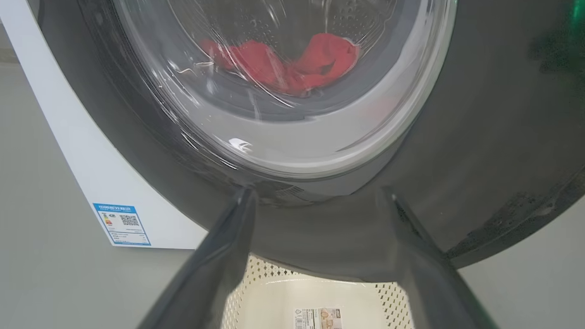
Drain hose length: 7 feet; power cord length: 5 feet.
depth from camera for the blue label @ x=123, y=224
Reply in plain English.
Close to 54.7 centimetres.
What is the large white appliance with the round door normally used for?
It is normally used for washing clothes.
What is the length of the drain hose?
7 feet
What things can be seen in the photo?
Washing machine, red cloth, basket, label, gripper fingers
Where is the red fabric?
Inside the machine, behind the round door
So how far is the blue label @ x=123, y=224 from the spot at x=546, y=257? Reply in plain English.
About 92.8 centimetres.
